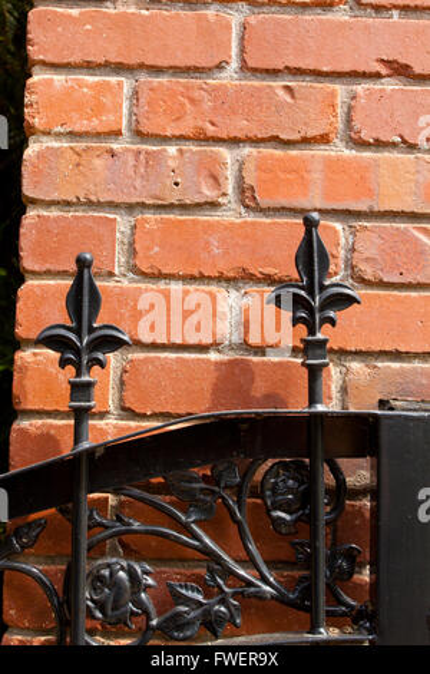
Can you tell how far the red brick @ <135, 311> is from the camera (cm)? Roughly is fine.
103 cm.
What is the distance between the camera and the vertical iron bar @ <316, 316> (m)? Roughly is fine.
0.95 m.
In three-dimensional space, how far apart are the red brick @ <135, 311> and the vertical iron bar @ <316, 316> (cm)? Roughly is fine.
19 cm.
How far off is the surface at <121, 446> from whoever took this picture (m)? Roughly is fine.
0.97 m.
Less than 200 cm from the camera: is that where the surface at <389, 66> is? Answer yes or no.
Yes.
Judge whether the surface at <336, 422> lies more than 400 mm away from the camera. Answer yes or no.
Yes.
